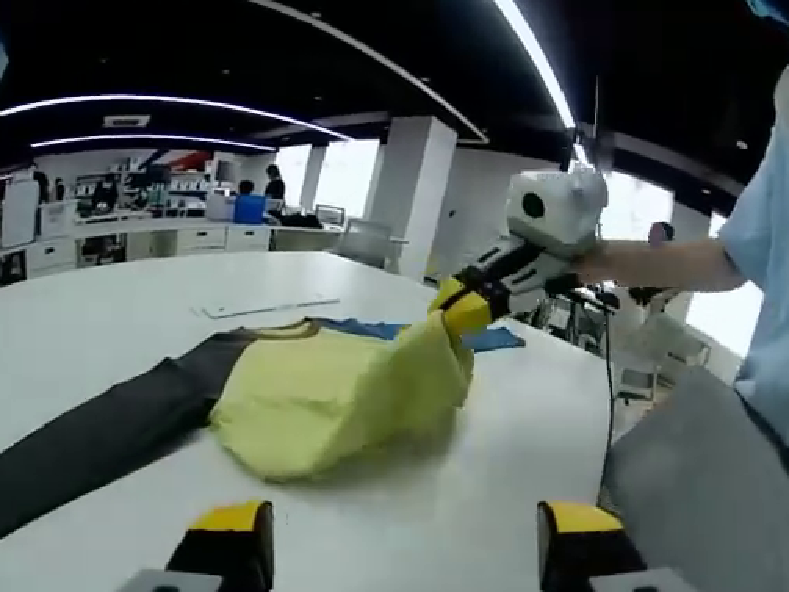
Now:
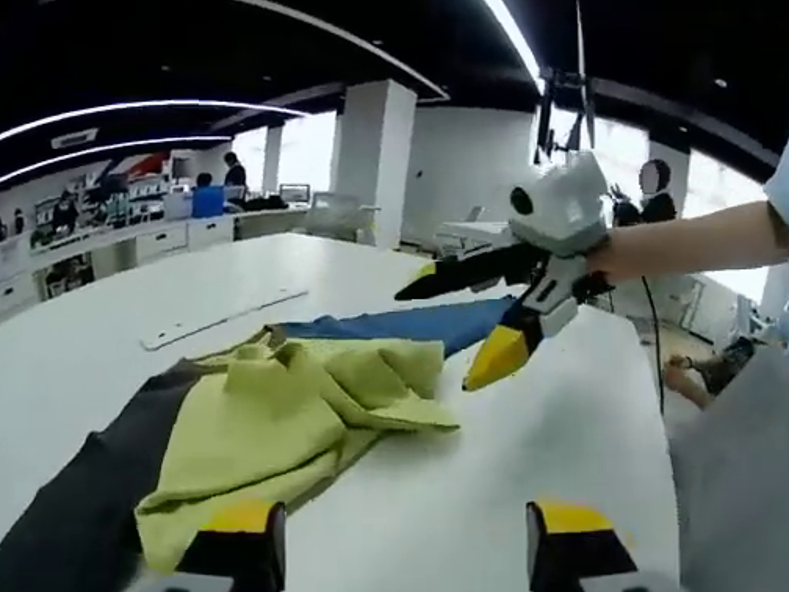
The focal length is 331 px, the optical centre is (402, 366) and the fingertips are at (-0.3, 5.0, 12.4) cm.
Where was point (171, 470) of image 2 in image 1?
[228, 402]
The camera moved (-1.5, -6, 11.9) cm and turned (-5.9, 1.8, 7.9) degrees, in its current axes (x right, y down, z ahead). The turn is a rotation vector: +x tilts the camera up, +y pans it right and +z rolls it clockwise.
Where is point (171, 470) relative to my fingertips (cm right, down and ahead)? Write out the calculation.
In image 1: (228, 402)
Lens distortion: too large to triangulate
Depth by eye ≈ 18.6 cm
Right of the camera ≈ -16.6 cm
Down from the camera ≈ 7.5 cm
Offset = (right, down, depth) - fingertips = (-16.6, 7.5, 18.6) - (-0.3, 5.0, 12.4) = (-16.3, 2.5, 6.2) cm
Would closing now pinch that exact spot? no
